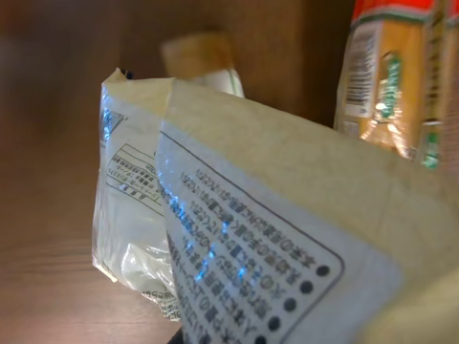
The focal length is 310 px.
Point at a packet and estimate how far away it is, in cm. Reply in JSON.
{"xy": [393, 87], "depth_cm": 15.3}
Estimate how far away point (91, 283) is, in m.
0.358
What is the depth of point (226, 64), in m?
0.213
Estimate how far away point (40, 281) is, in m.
0.392
